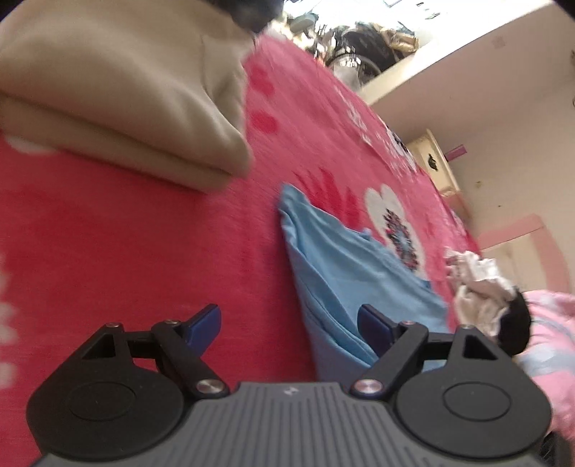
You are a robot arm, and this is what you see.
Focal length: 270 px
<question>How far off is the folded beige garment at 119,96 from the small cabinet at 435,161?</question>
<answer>~178.5 cm</answer>
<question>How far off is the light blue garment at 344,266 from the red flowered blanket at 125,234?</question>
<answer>~22.6 cm</answer>
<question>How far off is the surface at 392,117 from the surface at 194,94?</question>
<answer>~186.4 cm</answer>
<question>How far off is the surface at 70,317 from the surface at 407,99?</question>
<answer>~198.4 cm</answer>
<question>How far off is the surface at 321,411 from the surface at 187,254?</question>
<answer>~15.3 cm</answer>
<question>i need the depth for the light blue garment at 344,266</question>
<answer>~29.7 cm</answer>
